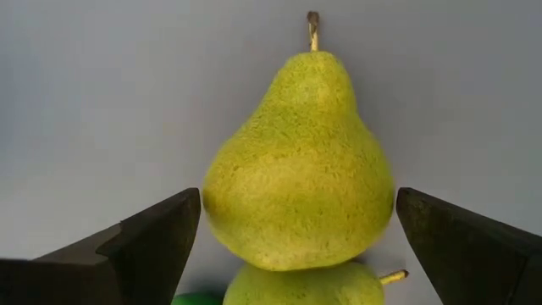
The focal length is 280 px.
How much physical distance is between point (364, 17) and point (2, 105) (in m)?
0.209

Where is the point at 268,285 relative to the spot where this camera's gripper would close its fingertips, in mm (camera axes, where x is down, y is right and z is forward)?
(46, -13, 26)

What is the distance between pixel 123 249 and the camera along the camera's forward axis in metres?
0.062

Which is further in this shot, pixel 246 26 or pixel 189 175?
pixel 189 175

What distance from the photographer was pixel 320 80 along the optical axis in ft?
0.345

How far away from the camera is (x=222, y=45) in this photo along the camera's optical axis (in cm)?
13.8

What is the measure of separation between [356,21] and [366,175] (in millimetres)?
77

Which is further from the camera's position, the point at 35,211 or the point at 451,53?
the point at 35,211

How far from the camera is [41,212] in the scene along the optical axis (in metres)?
0.189

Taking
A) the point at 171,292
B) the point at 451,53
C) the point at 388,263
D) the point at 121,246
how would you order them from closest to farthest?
the point at 121,246 < the point at 171,292 < the point at 451,53 < the point at 388,263

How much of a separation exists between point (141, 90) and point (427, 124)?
15.6 centimetres

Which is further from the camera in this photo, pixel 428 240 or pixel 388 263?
pixel 388 263

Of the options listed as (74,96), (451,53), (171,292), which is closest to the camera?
(171,292)

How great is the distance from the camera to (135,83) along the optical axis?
149 millimetres

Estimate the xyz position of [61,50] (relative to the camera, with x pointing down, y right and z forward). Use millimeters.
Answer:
(-56, -114, 146)

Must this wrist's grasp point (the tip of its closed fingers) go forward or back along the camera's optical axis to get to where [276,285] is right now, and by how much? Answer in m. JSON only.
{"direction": "forward", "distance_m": 0.025}

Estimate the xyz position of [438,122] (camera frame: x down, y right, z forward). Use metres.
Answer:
(-0.017, 0.087, 0.143)

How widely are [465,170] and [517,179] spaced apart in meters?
0.029

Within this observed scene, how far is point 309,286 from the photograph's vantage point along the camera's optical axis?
137 mm

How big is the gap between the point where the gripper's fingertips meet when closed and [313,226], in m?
0.017

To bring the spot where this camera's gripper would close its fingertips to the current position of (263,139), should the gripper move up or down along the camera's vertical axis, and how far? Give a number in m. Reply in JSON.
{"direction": "up", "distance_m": 0.025}

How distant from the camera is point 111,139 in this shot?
163mm

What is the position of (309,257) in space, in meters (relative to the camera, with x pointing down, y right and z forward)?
(0.036, 0.013, 0.098)

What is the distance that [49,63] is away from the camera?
0.489 feet

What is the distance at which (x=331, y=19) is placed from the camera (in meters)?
0.129

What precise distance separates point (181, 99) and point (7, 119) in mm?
111

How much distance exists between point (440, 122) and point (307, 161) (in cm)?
9.2
